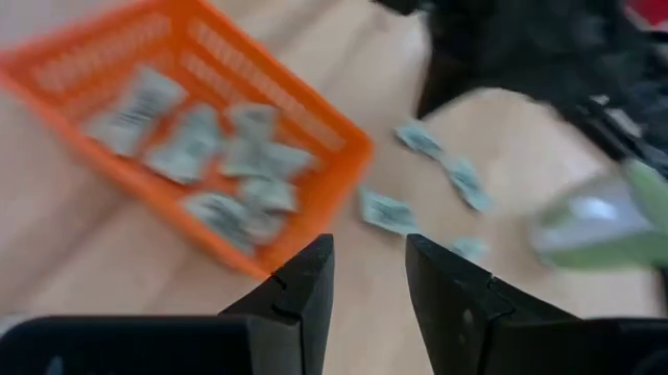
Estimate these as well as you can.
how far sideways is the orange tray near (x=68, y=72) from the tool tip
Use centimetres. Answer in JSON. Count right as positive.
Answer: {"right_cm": -14.1}
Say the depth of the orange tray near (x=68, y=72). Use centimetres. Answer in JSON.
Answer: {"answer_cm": 16.3}
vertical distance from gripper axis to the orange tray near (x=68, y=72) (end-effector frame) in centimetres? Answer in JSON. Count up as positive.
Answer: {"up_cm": 5.3}
